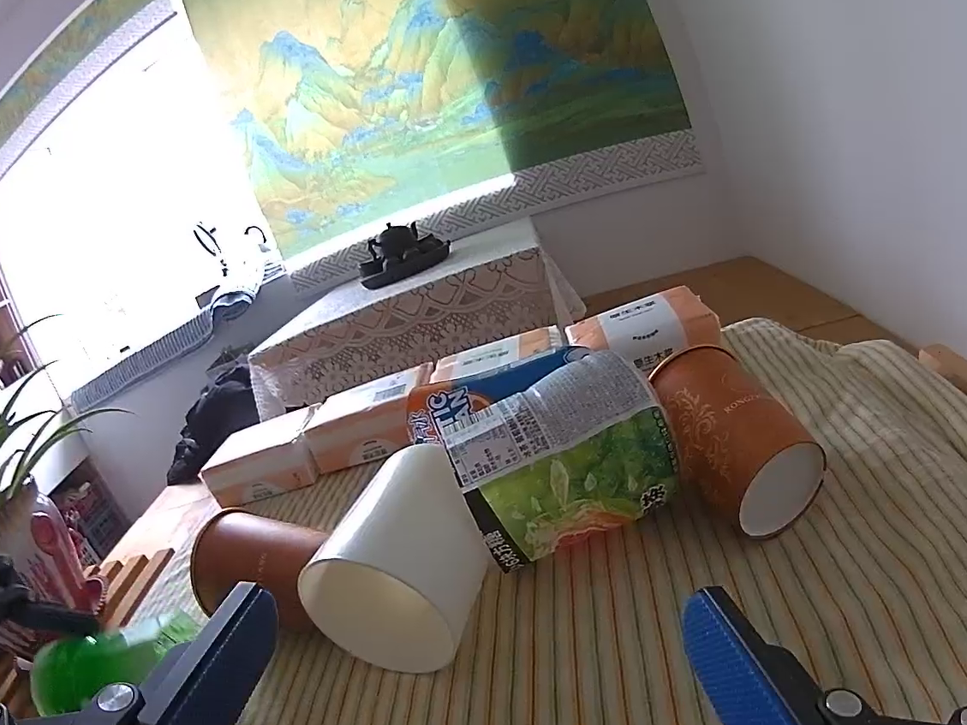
### open gripper how much for the white cup at 391,586?
67 mm.

### camera to the brown cup at 749,454 distance pls
201 mm.

